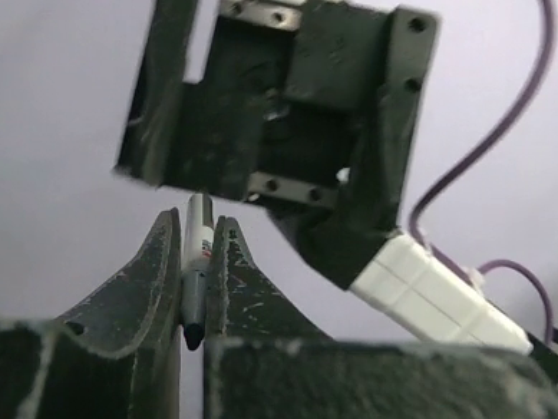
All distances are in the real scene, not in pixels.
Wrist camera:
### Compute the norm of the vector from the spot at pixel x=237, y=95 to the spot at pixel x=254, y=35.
34 mm

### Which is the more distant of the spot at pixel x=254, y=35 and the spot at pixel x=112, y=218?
The spot at pixel x=112, y=218

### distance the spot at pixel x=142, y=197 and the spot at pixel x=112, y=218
50 mm

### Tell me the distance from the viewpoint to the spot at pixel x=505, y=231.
826 mm

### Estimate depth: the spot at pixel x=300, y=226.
349 mm

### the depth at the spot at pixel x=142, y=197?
745 mm

